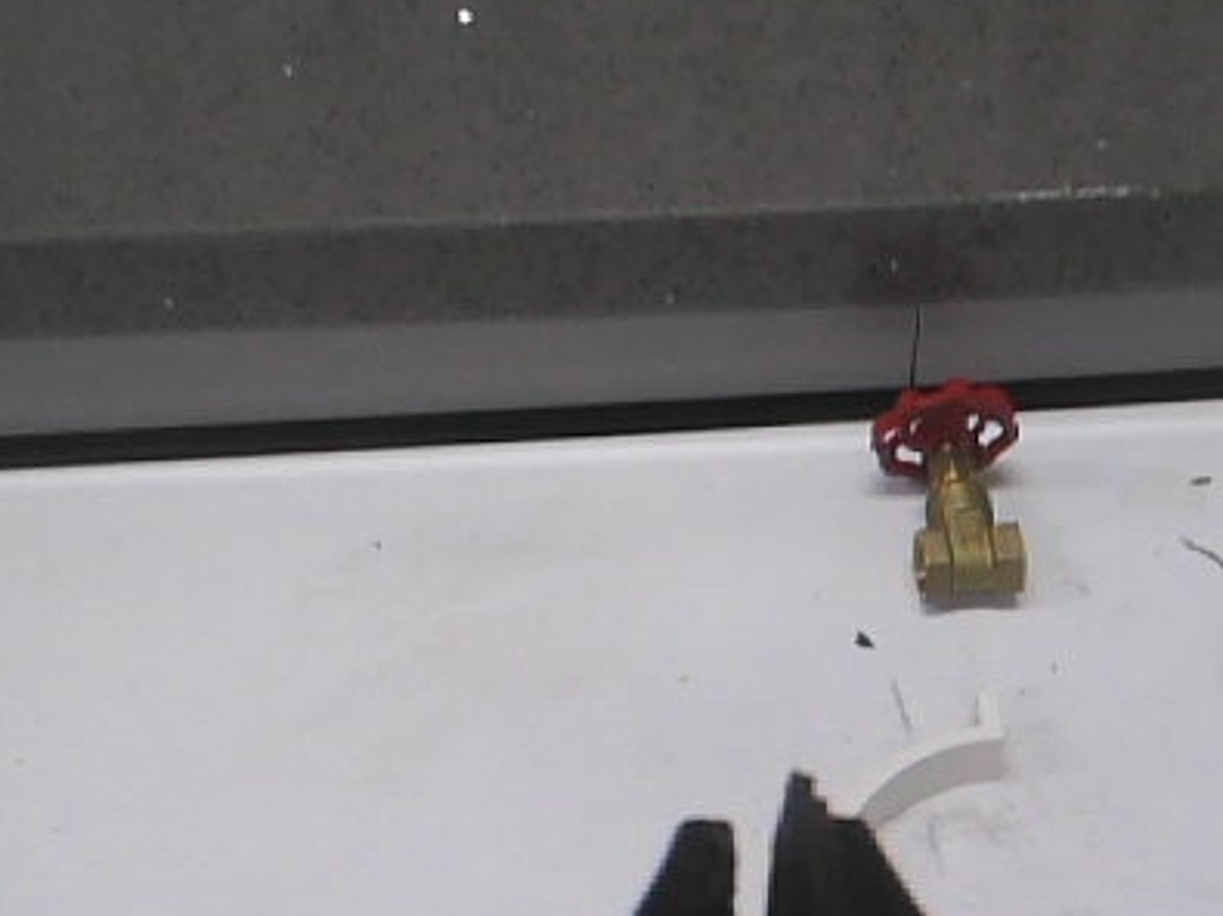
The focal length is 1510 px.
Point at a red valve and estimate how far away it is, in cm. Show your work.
Location: (973, 416)
Edge pixels: (875, 439), (1013, 416)
Span in the image = √((1013 - 875)² + (439 - 416)²) = 140 px
Physical span ≈ 4.8 cm
Depth = focal length · physical span / span in the image = 1510 · 4.8 / 140 = 51.8 cm
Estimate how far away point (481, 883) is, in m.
0.428
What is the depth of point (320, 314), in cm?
52.5
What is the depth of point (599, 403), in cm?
56.8
